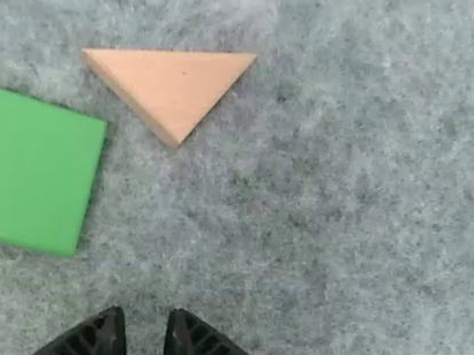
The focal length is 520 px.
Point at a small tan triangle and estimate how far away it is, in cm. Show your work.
Location: (172, 87)
Endpoints: (165, 143), (169, 51)
Size in pixels = √((169 − 165)² + (143 − 51)²) = 92 px
Actual size ≈ 2.3 cm
Depth = focal length × actual size / size in pixels = 520 × 2.3 / 92 = 13.0 cm
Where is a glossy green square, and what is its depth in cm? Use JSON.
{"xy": [17, 167], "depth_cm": 12.0}
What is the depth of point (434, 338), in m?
0.157
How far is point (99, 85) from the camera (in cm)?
13.5
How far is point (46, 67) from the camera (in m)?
0.132
